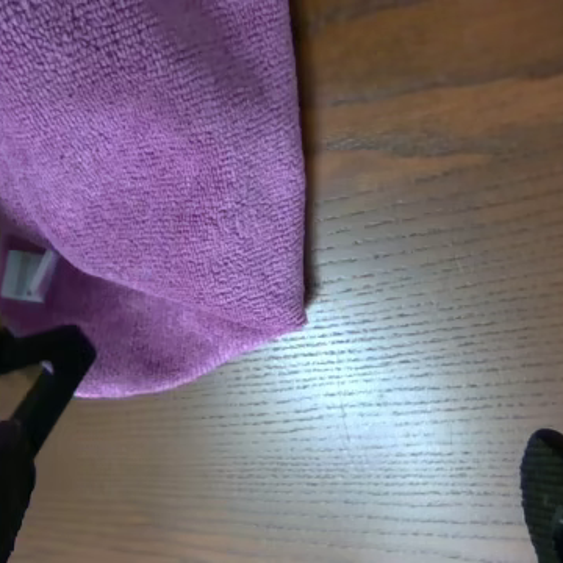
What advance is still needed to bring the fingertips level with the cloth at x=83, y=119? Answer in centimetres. 9.1 centimetres
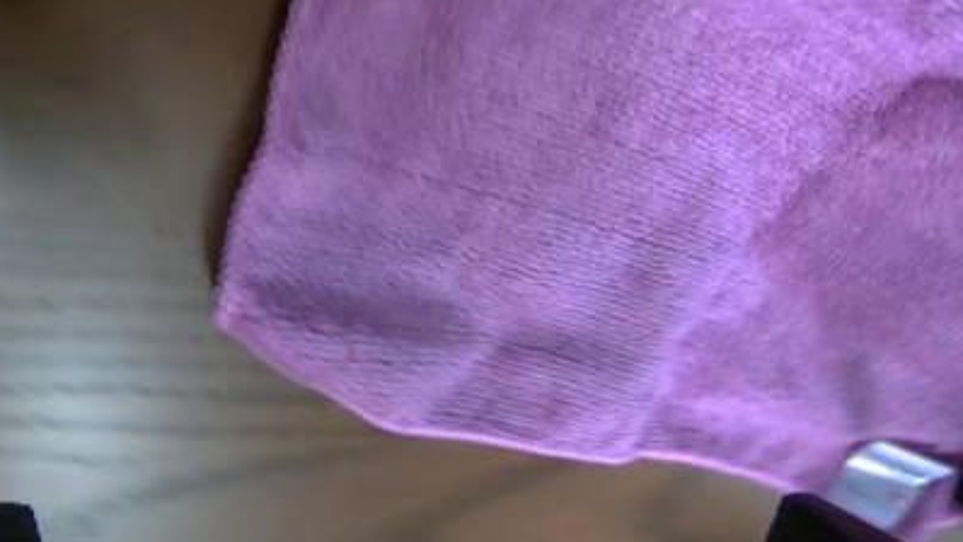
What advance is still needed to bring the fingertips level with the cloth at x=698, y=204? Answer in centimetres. 11.5 centimetres
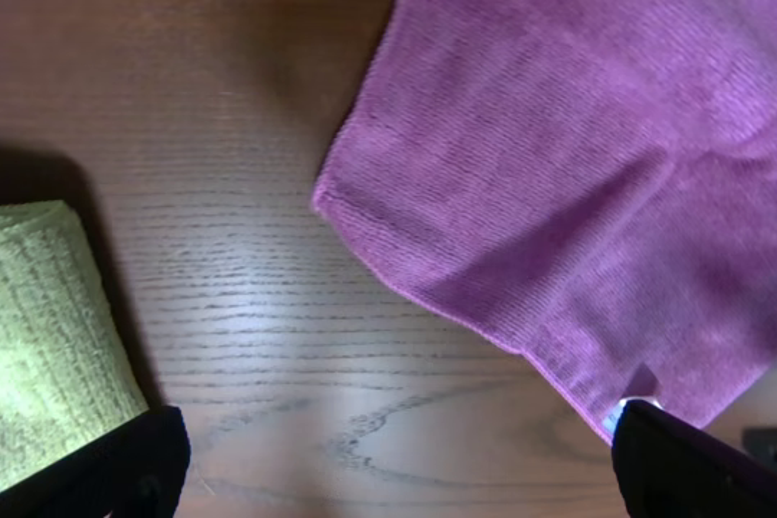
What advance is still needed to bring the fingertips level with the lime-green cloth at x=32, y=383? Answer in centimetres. 6.4 centimetres
